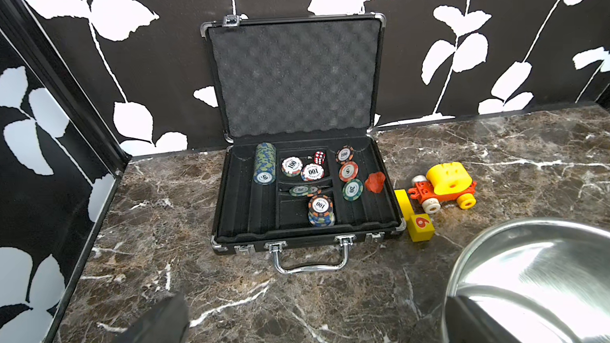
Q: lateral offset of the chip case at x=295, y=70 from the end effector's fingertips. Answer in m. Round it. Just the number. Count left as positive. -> 0.03
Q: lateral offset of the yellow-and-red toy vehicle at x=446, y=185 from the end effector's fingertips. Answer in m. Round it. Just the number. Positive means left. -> -0.22
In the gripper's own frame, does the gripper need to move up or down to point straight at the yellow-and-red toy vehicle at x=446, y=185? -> down
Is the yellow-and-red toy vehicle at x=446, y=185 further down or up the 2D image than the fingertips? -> up
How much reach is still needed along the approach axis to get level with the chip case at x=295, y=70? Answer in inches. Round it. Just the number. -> 17
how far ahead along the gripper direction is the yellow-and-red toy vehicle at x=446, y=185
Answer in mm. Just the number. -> 307
